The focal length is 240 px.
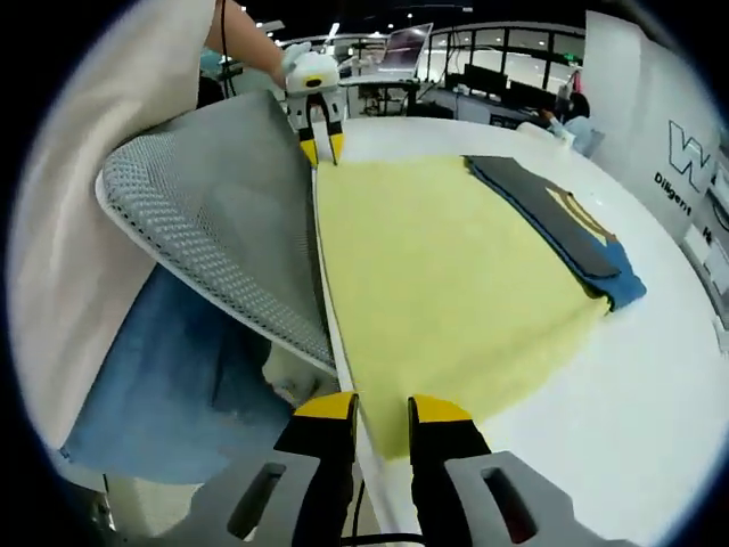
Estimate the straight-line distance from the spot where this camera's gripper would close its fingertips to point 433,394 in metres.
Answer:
0.025

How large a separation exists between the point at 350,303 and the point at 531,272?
0.171 m

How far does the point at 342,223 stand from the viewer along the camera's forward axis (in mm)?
238

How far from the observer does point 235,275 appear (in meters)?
0.104

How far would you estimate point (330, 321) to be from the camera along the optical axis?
0.170 meters

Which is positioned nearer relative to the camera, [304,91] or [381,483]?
[381,483]

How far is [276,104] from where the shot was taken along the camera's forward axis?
1.069ft

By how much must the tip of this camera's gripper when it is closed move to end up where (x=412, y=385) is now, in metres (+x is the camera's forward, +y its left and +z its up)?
(0.010, -0.010, -0.006)

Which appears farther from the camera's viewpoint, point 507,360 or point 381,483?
point 507,360

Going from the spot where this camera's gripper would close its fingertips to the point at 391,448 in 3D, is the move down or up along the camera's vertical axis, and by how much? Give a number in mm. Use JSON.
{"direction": "down", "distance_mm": 35}

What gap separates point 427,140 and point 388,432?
1.683ft

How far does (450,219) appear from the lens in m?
0.245

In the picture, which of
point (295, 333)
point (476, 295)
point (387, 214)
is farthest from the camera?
point (387, 214)

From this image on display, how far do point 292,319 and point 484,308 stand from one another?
0.139 meters

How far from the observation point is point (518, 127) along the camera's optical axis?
1.556m

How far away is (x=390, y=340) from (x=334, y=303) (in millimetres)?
50

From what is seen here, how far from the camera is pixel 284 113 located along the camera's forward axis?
34.7 centimetres

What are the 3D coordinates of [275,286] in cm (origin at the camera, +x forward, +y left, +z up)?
(14.1, 6.4, -0.1)

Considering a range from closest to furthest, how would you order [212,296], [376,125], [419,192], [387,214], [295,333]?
[212,296]
[295,333]
[387,214]
[419,192]
[376,125]

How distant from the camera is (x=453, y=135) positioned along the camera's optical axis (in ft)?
1.616

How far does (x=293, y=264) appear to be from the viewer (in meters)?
0.185

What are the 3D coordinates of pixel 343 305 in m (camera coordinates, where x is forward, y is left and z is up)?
(0.174, 0.025, -0.015)

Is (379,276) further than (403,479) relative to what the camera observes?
Yes

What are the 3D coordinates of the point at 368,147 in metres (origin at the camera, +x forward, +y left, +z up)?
(0.394, 0.017, 0.254)

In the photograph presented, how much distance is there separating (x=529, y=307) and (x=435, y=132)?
0.503m

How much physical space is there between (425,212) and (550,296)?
0.515 ft

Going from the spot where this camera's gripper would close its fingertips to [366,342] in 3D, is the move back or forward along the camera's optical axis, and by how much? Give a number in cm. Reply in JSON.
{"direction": "forward", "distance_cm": 2.9}
